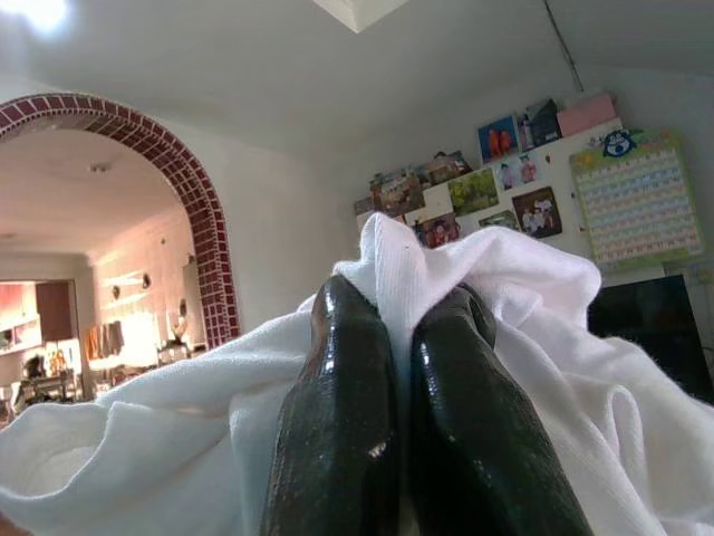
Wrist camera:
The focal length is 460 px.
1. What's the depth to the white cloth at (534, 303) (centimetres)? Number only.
11.8
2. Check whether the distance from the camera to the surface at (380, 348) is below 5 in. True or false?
true
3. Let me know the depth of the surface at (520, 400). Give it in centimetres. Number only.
6.1
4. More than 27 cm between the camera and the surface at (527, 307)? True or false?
false
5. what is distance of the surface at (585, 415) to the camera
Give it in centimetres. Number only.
8.7
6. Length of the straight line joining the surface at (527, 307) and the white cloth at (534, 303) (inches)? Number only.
0.2
